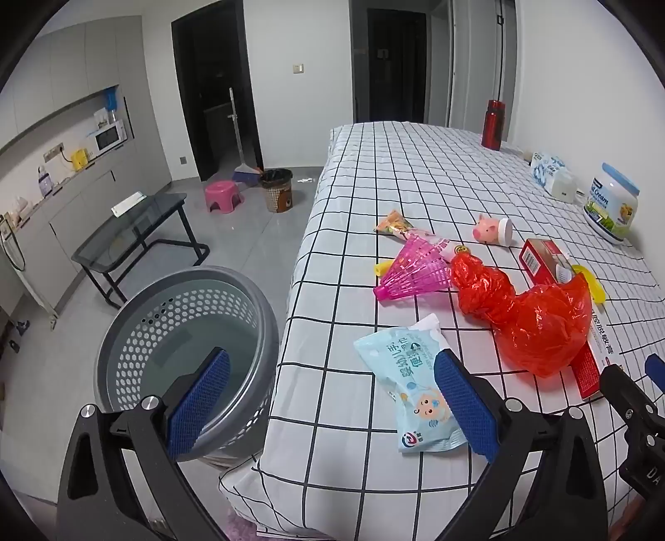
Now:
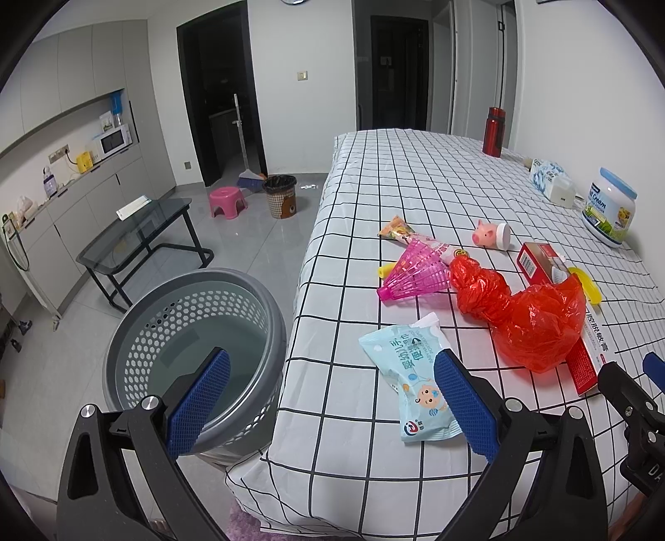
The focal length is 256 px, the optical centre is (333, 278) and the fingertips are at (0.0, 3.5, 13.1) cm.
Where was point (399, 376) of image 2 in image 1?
[397, 385]
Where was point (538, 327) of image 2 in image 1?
[545, 331]
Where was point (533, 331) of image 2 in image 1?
[539, 335]
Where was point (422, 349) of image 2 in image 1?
[421, 355]
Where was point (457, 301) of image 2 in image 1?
[459, 301]
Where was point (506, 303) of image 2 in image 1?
[510, 304]
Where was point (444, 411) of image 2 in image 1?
[444, 422]
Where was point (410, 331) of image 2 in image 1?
[409, 334]
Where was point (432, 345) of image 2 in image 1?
[432, 350]
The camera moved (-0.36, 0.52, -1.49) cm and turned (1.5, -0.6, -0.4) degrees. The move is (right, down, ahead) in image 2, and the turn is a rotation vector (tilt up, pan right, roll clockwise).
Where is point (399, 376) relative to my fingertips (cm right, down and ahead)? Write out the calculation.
Match in image 1: (397, 385)
Lens distortion: small
Corrected for the turn = (397, 385) rotated by (-1.5, 0.6, 0.4) degrees = (400, 394)
Shift in y = 394 - 376 = 18 px
Pixels from centre = 394 - 278 = 116 px
Depth = (focal length * move down - pixels from centre * move ahead) / shift = (256 * 0.52 - 116 * (-1.49)) / 18 = (133.12 - (-172.84)) / 18 = 305.96 / 18 = 17.0 cm
Right of the camera ≈ 4.7 cm
Down from the camera ≈ 7.1 cm
Offset = (right, down, depth) - fingertips = (4.7, 7.1, 17.0) - (0.0, 3.5, 13.1) = (4.7, 3.6, 3.9) cm
Would the fingertips close on that exact spot? no
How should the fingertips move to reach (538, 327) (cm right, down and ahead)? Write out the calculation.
Match in image 1: (545, 331)
Lens distortion: too large to triangulate
Depth by eye ≈ 14.8 cm
Right of the camera ≈ 15.9 cm
Down from the camera ≈ 3.8 cm
Offset = (right, down, depth) - fingertips = (15.9, 3.8, 14.8) - (0.0, 3.5, 13.1) = (15.9, 0.3, 1.7) cm
Would the fingertips close on that exact spot? no
